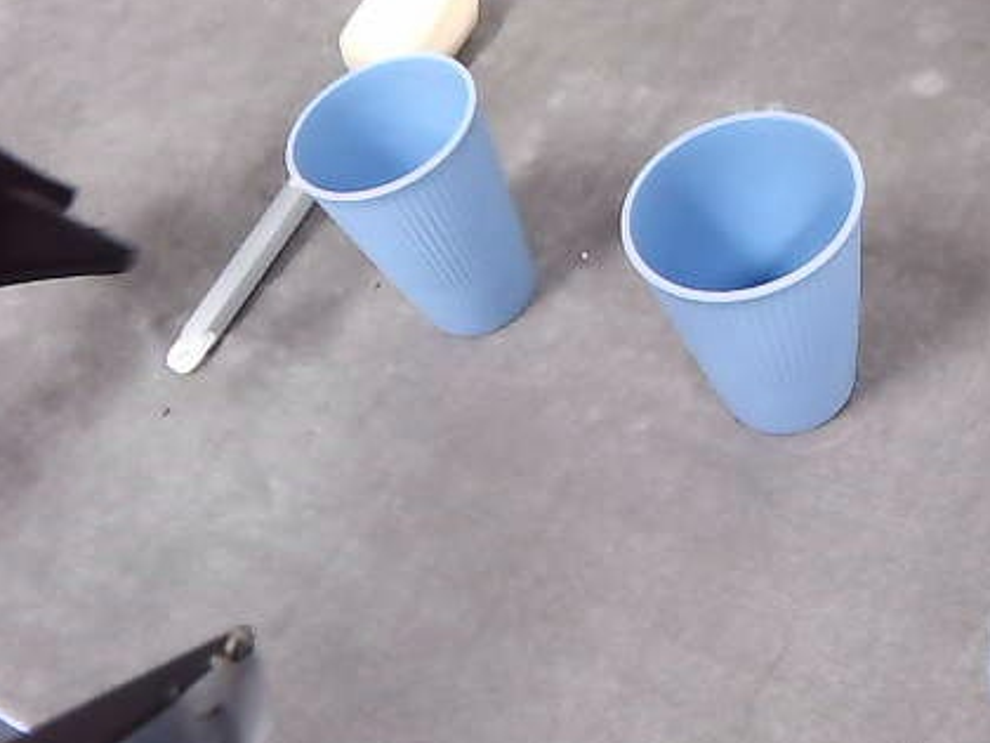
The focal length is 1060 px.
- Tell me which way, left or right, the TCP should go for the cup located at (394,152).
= left
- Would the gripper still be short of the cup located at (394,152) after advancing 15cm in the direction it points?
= Yes.
